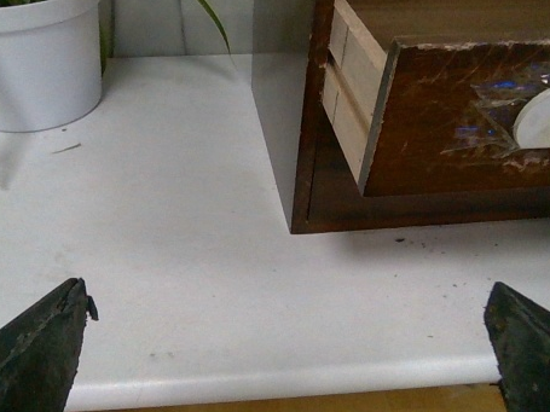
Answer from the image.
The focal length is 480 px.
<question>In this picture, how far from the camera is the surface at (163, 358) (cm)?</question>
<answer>29.0 centimetres</answer>
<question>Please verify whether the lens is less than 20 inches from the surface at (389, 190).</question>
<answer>yep</answer>
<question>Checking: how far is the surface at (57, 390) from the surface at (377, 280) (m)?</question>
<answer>0.289 metres</answer>
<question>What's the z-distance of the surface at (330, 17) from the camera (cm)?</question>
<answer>27.3 centimetres</answer>
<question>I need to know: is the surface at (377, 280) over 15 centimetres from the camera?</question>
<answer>yep</answer>
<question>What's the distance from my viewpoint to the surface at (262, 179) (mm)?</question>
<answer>441 millimetres</answer>
